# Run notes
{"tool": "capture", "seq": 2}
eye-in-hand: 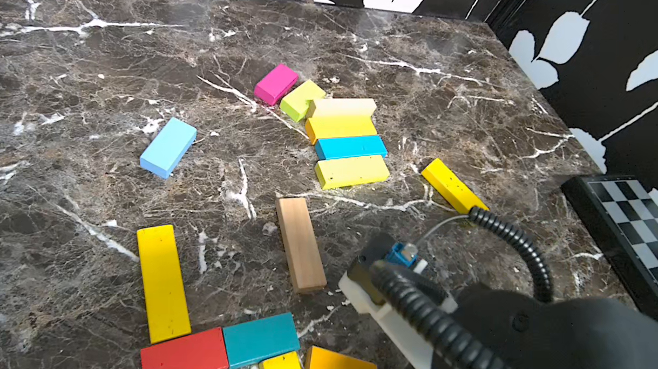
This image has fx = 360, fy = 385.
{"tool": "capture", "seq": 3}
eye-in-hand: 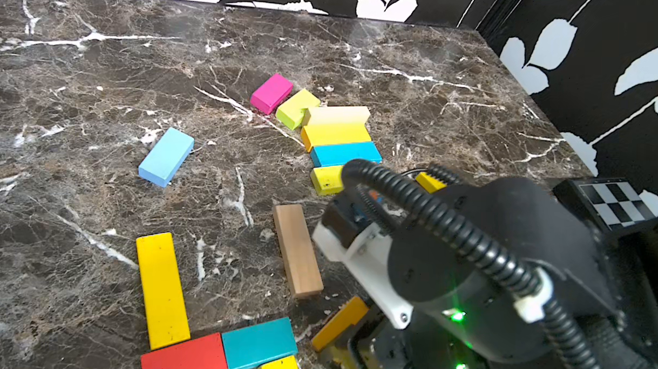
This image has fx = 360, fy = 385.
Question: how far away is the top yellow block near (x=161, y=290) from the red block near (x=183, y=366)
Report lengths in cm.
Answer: 5.9 centimeters.

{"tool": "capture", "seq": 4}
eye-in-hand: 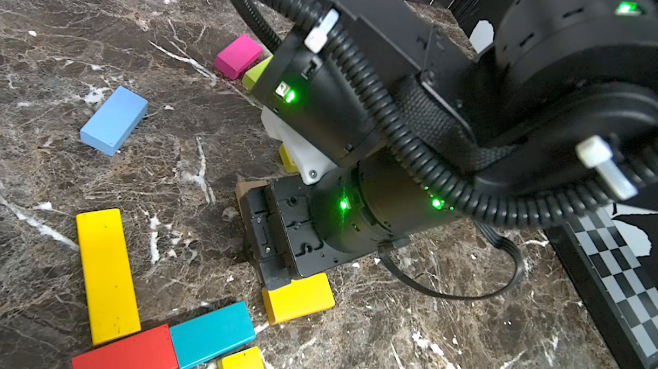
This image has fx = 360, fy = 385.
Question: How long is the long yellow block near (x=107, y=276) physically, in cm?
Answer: 8.9 centimeters.

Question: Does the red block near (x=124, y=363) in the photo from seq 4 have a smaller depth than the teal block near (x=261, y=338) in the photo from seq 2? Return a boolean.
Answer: True

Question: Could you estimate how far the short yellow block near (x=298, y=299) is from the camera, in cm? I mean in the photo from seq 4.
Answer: 30.8 centimeters.

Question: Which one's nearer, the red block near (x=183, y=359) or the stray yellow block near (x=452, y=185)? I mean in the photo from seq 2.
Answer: The red block.

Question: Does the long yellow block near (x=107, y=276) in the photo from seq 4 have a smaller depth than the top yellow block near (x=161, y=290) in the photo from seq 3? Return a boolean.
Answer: True

